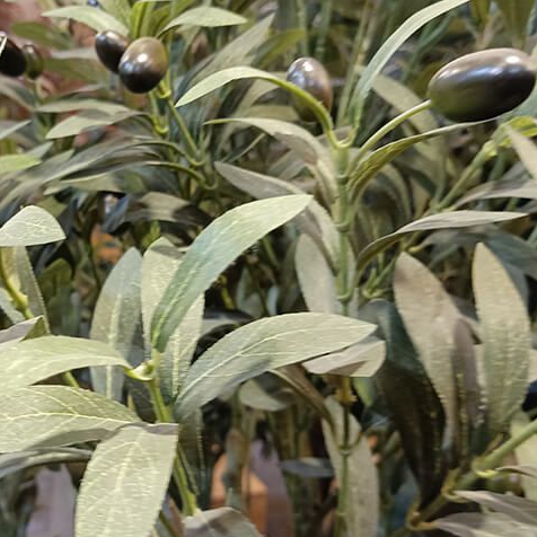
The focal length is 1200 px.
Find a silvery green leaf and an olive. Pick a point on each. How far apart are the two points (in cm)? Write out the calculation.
Silvery green leaf: at (32, 419), depth ~ 29.5 cm
Olive: at (482, 85), depth ~ 30.0 cm
Difference in the image plane ~ 13.9 cm
Depth difference = 30.0 - 29.5 = 0.5 cm
Straight-line distance = sqrt(difference in the image plane**2 + depth difference**2) = sqrt(13.9**2 + 0.5**2) = 13.9 cm
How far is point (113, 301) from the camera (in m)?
0.376
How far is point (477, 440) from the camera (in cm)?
37.2
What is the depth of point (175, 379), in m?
0.332
